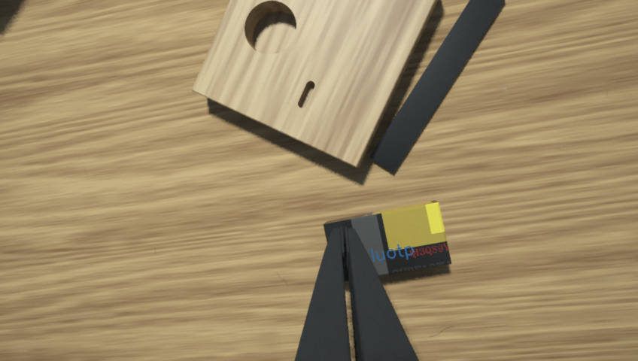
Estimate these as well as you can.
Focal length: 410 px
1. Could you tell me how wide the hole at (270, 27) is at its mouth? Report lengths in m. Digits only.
0.025
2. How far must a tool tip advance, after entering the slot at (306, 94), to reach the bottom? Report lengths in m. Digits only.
0.005
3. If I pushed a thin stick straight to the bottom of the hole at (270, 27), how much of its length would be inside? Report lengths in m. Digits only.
0.013
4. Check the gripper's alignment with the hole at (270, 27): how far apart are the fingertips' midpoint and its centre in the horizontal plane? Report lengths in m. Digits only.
0.100
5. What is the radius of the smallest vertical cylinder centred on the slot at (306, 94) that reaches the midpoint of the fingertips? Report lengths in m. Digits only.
0.065
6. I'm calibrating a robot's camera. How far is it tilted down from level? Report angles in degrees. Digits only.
81
